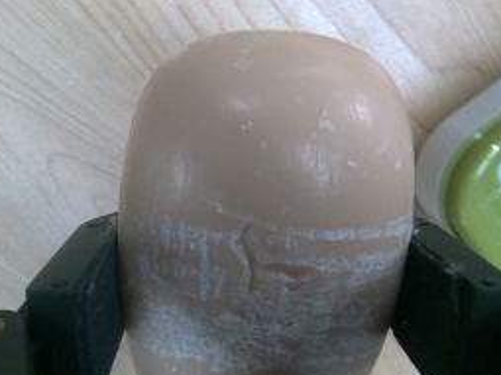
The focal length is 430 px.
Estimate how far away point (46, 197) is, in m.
0.16
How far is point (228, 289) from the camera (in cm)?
7.4
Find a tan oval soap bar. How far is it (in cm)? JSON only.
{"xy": [266, 224], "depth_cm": 6.9}
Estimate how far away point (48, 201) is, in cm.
15.9
